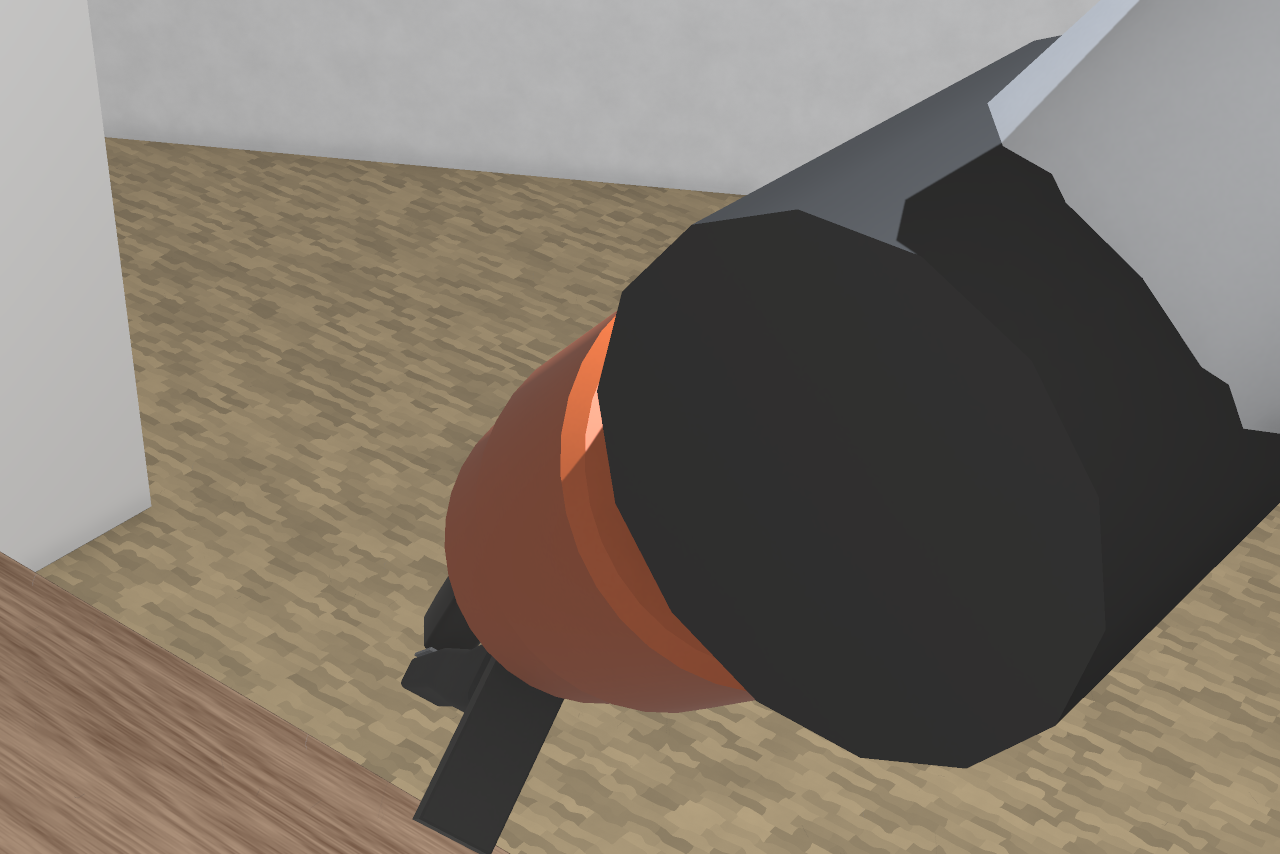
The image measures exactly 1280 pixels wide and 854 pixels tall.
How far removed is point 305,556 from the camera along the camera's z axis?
233.3cm

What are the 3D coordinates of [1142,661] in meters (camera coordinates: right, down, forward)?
(0.550, 0.257, 2.208)

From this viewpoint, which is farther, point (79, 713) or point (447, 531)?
point (79, 713)

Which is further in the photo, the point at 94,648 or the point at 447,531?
the point at 94,648

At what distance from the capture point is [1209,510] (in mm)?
230

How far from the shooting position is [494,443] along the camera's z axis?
354 millimetres

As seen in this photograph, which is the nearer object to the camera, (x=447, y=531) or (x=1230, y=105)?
(x=1230, y=105)

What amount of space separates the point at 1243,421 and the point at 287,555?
7.087ft

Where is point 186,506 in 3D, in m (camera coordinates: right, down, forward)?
(-0.542, 0.095, 2.412)

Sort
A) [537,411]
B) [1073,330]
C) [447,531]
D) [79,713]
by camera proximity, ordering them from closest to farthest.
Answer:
1. [1073,330]
2. [537,411]
3. [447,531]
4. [79,713]

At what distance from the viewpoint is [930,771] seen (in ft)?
6.724

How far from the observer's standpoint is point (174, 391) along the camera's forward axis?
2.632 m

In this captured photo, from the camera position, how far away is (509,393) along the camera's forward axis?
2.649 metres

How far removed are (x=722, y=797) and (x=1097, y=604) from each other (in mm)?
1829

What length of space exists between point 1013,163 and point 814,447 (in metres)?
0.040

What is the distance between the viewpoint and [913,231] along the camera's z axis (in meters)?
0.215

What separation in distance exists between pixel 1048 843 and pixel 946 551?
182.1 cm

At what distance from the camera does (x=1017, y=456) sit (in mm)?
213

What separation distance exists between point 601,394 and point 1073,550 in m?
0.066

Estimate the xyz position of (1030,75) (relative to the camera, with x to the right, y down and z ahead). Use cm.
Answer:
(4.6, -4.2, 24.0)

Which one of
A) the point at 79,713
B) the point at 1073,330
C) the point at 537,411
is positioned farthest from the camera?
the point at 79,713

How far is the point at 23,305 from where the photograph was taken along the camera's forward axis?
214.0 cm

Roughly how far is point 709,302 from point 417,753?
6.126 ft
